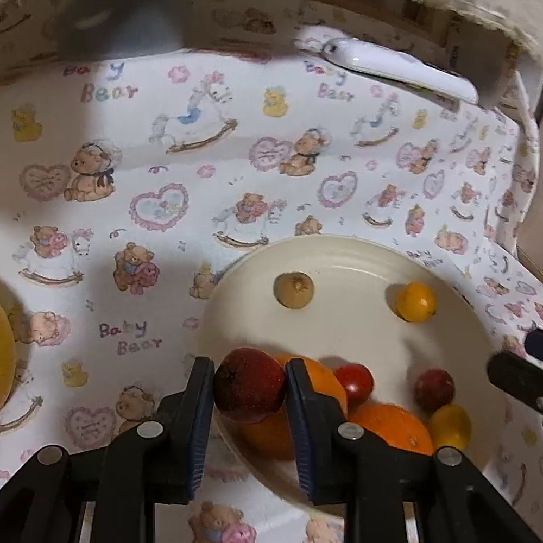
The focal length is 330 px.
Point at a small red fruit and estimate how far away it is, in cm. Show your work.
Position in the image: (248, 378)
Edge pixels: (248, 347), (248, 423)
Size in the image = 423 − 347 = 76 px
Physical size ≈ 2.7 cm
Depth = focal length × physical size ÷ size in the image = 330 × 2.7 ÷ 76 = 11.7 cm
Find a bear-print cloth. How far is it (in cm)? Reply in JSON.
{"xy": [100, 194], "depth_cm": 16.9}
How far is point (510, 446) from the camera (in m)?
0.154
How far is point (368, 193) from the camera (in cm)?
25.4
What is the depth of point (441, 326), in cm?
21.0
